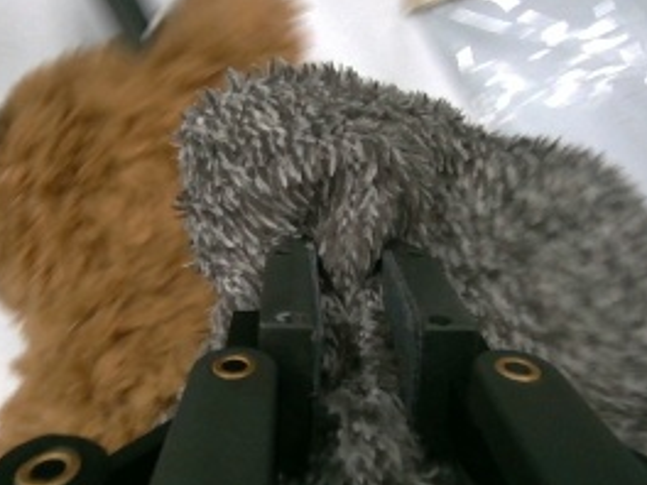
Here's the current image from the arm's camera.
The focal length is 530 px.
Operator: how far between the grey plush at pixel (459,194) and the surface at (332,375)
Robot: 6.3 centimeters
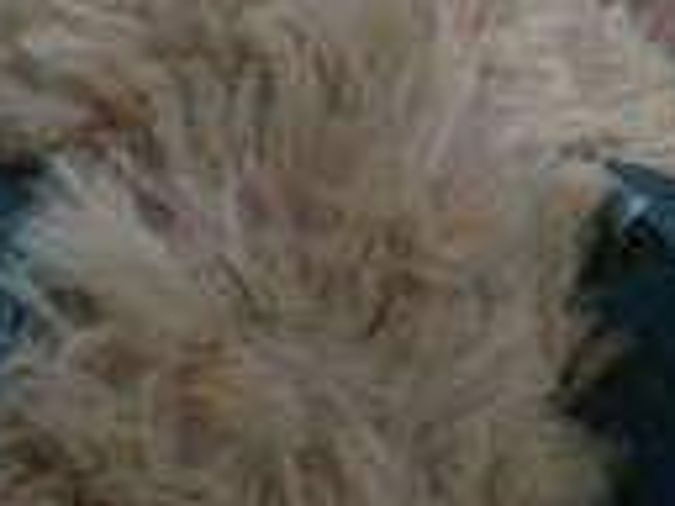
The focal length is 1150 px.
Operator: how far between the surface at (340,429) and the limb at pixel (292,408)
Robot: 0.4 centimeters
